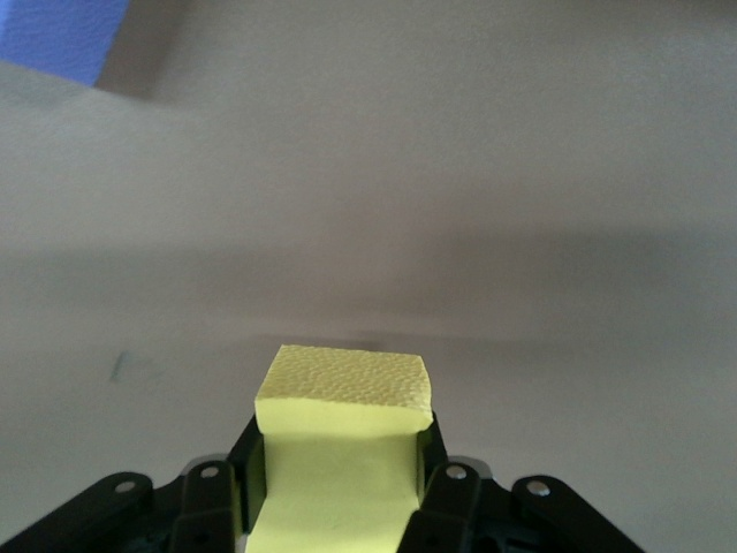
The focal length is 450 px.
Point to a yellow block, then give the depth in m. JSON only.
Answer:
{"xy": [342, 442], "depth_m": 0.146}

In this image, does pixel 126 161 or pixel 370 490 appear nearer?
pixel 370 490

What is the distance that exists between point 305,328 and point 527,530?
155 millimetres

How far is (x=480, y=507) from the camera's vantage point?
0.353ft

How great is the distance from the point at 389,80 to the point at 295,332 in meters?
0.13

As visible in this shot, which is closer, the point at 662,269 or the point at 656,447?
the point at 662,269

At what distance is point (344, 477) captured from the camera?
14.8 cm

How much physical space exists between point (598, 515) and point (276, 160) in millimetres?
188

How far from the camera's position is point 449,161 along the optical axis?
0.22 m

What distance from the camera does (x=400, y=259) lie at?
0.23m

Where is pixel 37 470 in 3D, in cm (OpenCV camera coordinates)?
(-18.9, 10.7, 25.0)

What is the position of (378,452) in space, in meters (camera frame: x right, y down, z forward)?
(0.002, 0.056, 0.147)

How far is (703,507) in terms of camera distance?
276 mm

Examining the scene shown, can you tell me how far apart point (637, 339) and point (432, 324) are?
0.381ft

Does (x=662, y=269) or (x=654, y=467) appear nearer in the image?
(x=662, y=269)

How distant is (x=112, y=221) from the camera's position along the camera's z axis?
21.9 centimetres

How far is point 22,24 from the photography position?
170 millimetres

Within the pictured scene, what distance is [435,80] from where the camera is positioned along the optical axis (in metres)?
0.21
